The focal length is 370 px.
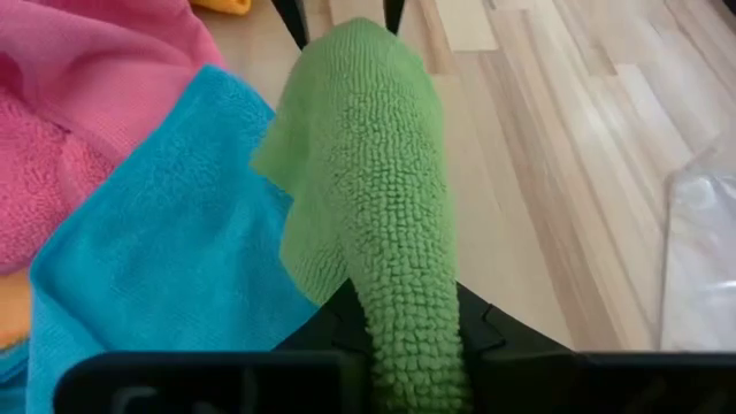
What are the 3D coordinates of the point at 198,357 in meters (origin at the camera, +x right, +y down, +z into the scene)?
(-0.016, 0.014, 0.036)

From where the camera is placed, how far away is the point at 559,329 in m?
0.209

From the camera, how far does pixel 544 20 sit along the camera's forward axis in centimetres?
32.9

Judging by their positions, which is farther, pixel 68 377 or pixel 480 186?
pixel 480 186

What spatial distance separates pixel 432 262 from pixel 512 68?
274 mm

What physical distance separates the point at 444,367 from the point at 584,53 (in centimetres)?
34.2

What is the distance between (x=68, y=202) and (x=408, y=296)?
168 millimetres

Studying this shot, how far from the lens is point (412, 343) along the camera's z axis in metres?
0.067

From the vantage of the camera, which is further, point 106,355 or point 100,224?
point 100,224

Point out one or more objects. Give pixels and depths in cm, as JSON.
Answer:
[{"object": "green towel", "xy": [409, 334], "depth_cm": 6.7}]

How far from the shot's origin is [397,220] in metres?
0.082

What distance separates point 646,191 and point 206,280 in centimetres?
28.6

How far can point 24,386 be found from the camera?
0.160 meters

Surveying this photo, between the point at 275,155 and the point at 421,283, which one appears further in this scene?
the point at 275,155

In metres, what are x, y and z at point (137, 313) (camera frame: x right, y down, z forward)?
(-0.101, 0.046, 0.166)

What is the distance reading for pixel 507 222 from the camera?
0.772ft

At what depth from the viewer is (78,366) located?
0.035 meters

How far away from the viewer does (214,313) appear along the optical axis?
17.4cm
